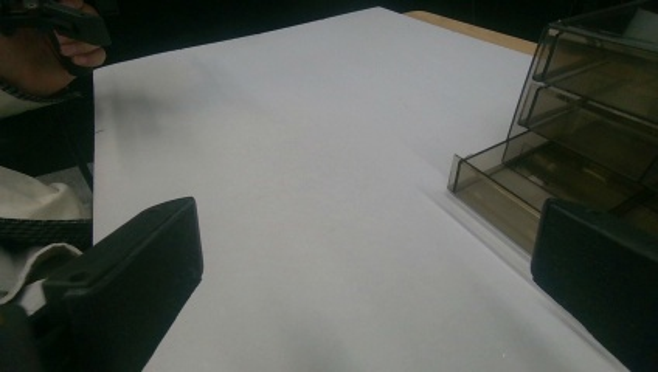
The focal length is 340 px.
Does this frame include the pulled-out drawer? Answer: yes
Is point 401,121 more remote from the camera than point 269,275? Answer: yes
